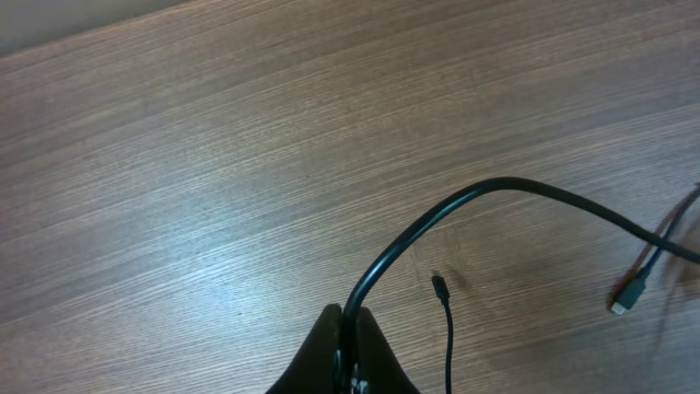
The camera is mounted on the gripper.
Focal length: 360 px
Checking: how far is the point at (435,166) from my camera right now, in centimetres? 30.6 centimetres
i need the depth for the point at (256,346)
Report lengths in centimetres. 29.5 centimetres
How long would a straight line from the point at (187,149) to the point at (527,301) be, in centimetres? 32.3 centimetres
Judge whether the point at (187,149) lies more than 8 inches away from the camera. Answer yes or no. Yes
